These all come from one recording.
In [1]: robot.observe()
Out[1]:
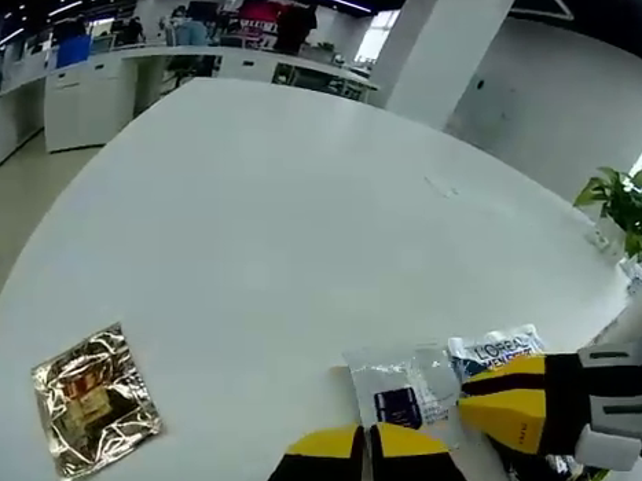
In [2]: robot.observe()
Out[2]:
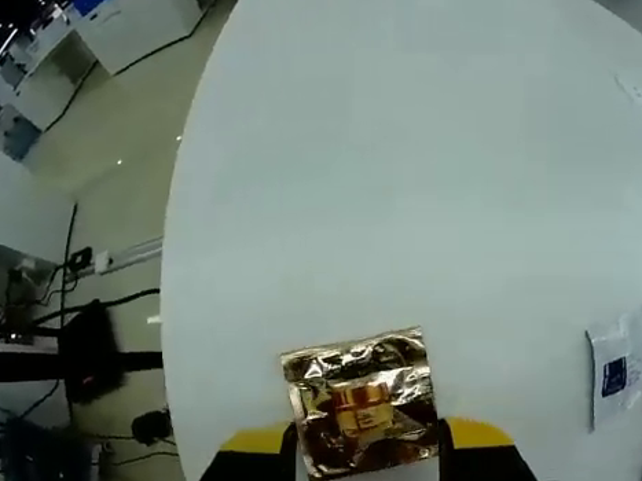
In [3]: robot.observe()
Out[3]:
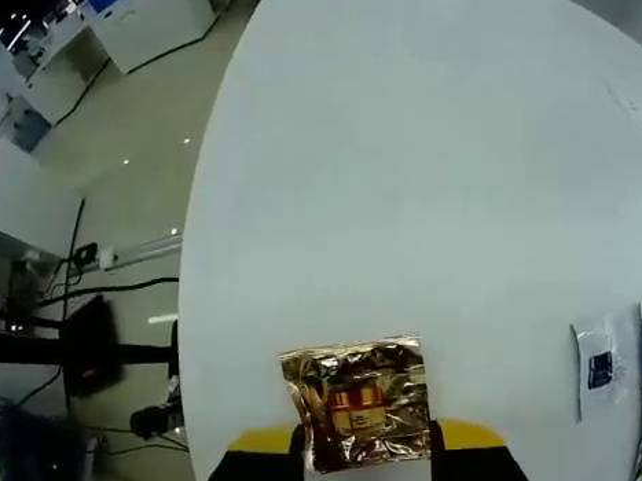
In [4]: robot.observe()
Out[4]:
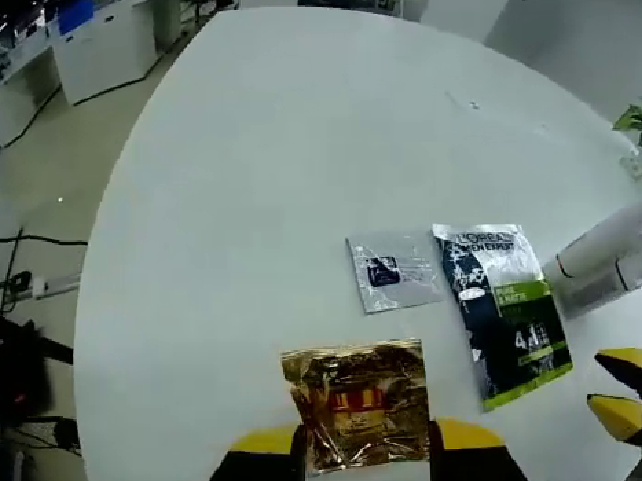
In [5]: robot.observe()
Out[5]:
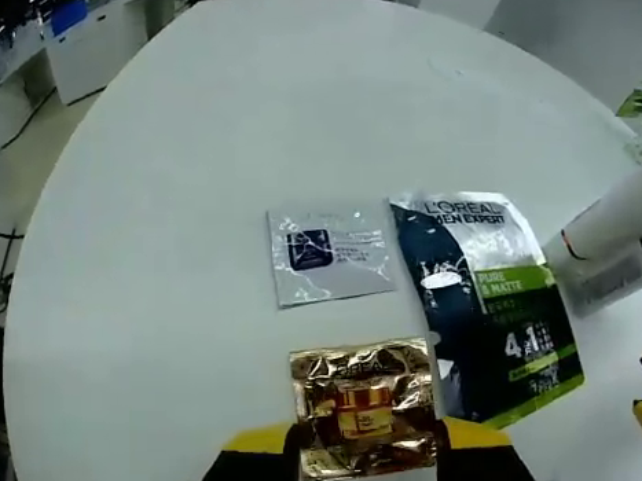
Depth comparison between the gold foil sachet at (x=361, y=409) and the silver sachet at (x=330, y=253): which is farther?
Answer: Measured from the camera, the farther of the gold foil sachet at (x=361, y=409) and the silver sachet at (x=330, y=253) is the silver sachet.
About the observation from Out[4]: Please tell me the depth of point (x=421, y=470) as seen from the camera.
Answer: The range from the camera to point (x=421, y=470) is 131 mm.
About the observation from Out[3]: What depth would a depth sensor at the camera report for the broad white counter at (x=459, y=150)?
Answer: The broad white counter at (x=459, y=150) appears at a camera distance of 161 mm.
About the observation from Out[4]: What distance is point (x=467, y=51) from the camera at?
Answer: The distance from the camera to point (x=467, y=51) is 599 mm.
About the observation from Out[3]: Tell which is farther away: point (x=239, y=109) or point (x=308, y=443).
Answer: Of the two, point (x=239, y=109) and point (x=308, y=443), the farther is point (x=239, y=109).
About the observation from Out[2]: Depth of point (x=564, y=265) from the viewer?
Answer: Seen from the camera, point (x=564, y=265) lies at a depth of 112 mm.
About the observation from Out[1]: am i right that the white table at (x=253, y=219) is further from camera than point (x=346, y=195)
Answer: No
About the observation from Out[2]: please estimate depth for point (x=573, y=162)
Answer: Point (x=573, y=162) appears at a camera distance of 131 mm.
